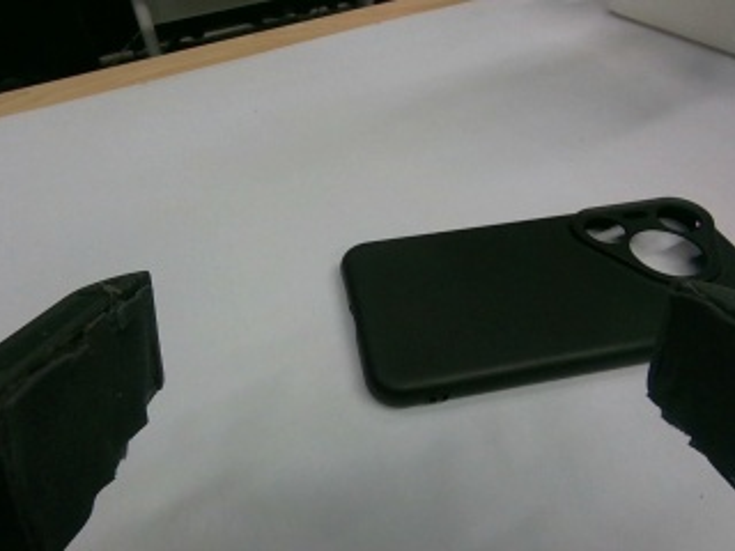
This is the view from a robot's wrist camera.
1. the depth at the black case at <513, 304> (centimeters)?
I'd estimate 19.2 centimeters.
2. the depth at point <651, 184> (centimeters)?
I'd estimate 25.9 centimeters.
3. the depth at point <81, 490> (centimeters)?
I'd estimate 6.6 centimeters.
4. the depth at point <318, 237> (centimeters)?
I'd estimate 23.5 centimeters.
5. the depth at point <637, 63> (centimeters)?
I'd estimate 36.2 centimeters.
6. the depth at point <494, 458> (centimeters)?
I'd estimate 15.9 centimeters.
